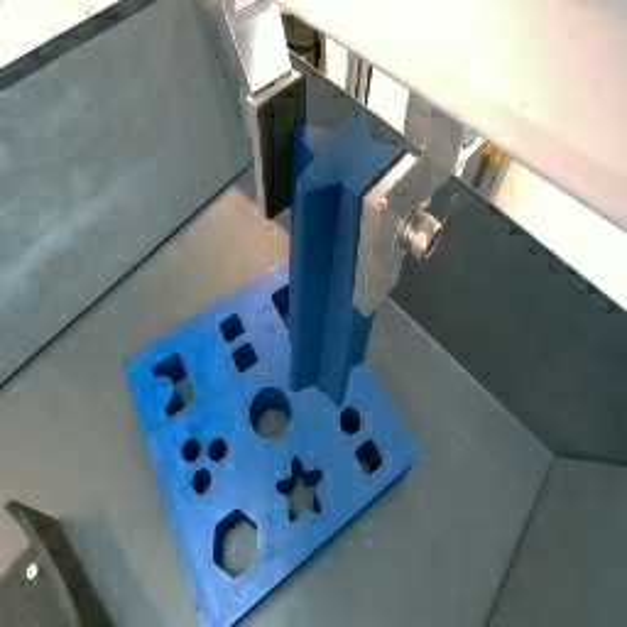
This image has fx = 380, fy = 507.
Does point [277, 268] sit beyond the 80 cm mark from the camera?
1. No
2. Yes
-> 1
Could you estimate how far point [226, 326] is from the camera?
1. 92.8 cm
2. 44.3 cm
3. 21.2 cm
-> 2
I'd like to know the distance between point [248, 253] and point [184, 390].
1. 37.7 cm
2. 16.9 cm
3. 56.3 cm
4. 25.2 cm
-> 2
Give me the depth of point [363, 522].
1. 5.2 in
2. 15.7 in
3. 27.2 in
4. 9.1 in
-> 2
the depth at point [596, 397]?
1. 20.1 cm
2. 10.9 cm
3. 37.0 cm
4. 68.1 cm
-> 3
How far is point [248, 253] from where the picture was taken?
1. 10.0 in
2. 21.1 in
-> 2
